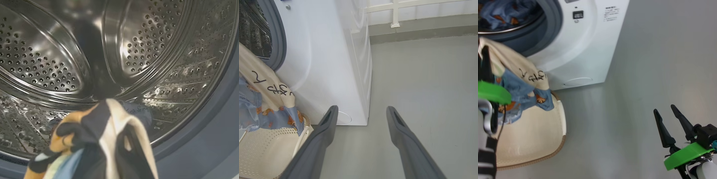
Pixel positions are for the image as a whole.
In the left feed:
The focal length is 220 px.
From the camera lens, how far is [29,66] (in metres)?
0.487

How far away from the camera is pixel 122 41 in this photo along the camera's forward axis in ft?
1.598

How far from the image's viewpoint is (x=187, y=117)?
27.7 cm

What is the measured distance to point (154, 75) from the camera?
1.743 feet

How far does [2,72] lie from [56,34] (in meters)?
0.146

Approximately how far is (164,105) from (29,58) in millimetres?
306

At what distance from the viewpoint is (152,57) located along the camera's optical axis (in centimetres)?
52.4

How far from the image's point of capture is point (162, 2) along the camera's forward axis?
18.01 inches

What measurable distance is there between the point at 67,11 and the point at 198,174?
1.167ft

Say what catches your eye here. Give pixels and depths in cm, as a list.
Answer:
- drum (24, 46): 45.9 cm

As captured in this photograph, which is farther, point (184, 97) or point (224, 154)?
point (184, 97)

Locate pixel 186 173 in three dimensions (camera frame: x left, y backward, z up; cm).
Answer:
(-6.6, -22.4, -8.4)

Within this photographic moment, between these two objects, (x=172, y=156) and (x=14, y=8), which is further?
(x=14, y=8)

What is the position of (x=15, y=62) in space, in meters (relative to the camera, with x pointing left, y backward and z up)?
(0.222, -0.473, 0.057)

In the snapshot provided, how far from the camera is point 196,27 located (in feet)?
1.512

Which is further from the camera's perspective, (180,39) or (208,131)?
(180,39)

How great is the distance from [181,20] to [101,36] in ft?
0.583

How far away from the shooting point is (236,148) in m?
0.200
